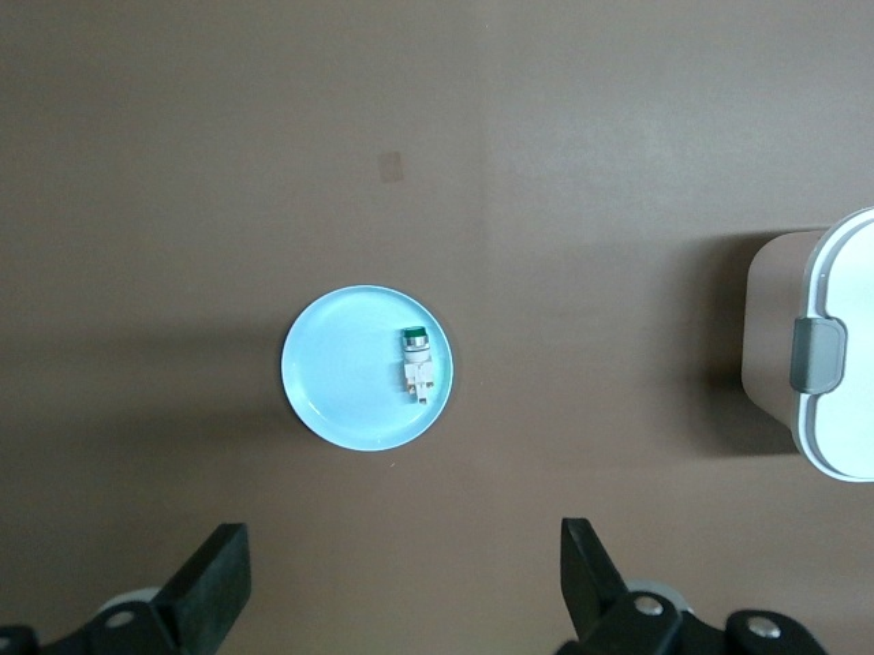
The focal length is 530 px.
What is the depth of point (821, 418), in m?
0.45
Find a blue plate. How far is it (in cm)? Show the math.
Location: (344, 385)
Opposite edges: (282, 368), (452, 368)
Size in pixels = 452 - 282 = 170 px
True size ~ 18.5 cm
Depth = focal length * true size / size in pixels = 530 * 18.5 / 170 = 57.7 cm
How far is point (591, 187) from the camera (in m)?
0.55
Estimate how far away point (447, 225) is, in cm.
55.7
